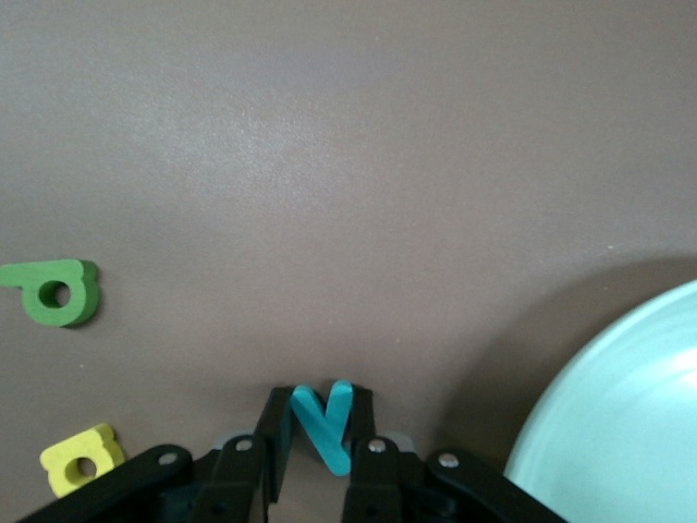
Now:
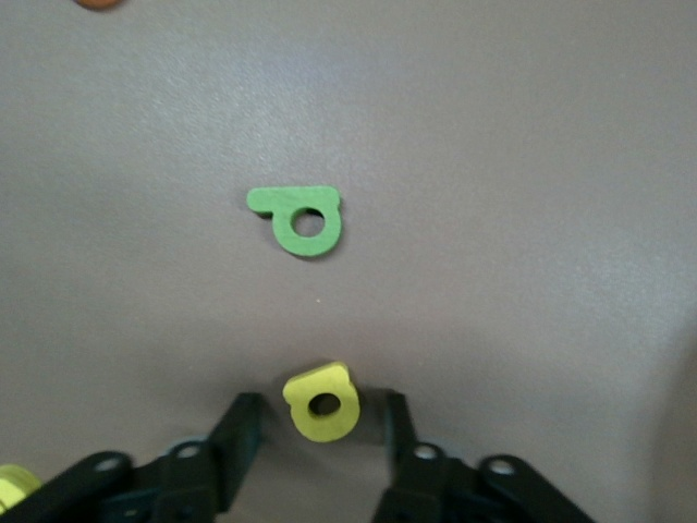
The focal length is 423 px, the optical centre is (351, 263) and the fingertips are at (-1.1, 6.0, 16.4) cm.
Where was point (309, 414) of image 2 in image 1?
[66, 479]
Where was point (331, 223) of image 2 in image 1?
[76, 294]
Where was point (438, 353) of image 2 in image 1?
[200, 409]
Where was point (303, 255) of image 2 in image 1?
[55, 325]
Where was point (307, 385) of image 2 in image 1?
[63, 450]
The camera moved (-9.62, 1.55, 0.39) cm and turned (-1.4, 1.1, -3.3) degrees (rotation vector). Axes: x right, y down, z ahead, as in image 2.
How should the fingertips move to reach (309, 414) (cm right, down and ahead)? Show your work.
Same point in image 1: (66, 479)
Lens distortion: small
With the camera's turn undone = (66, 479) rotated by (1.4, -1.1, 3.3) degrees = (46, 452)
Parallax in x = 46 - 309 = -263 px
Pixels from centre = 46 - 351 = -305 px
Depth = (focal length × move right - pixels from centre × move ahead) / parallax = (423 × (-9.62) - (-305) × 0.39) / (-263) = (-4069.26 - (-118.95)) / (-263) = -3950.31 / (-263) = 15.0 cm
Right of the camera = (x - centre x) × depth / focal length = (309 - 351) × 15.0 / 423 = -1.5 cm
Down from the camera = (y - centre y) × depth / focal length = (414 - 263) × 15.0 / 423 = 5.4 cm
From the fingertips = (right, down, depth) - fingertips = (-1.5, 5.4, 15.0) - (-1.1, 6.0, 16.4) = (-0.4, -0.6, -1.4) cm
If I closed now, would that point be between the fingertips? yes
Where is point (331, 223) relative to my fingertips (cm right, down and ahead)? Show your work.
Same point in image 1: (76, 294)
Lens distortion: small
With the camera's turn undone = (76, 294) rotated by (1.4, -1.1, 3.3) degrees = (64, 268)
Parallax in x = 64 - 331 = -267 px
Pixels from centre = 64 - 351 = -287 px
Depth = (focal length × move right - pixels from centre × move ahead) / parallax = (423 × (-9.62) - (-287) × 0.39) / (-267) = (-4069.26 - (-111.93)) / (-267) = -3957.33 / (-267) = 14.8 cm
Right of the camera = (x - centre x) × depth / focal length = (331 - 351) × 14.8 / 423 = -0.7 cm
Down from the camera = (y - centre y) × depth / focal length = (223 - 263) × 14.8 / 423 = -1.4 cm
From the fingertips = (right, down, depth) - fingertips = (-0.7, -1.4, 14.8) - (-1.1, 6.0, 16.4) = (0.4, -7.4, -1.6) cm
If I closed now, would that point be between the fingertips? no
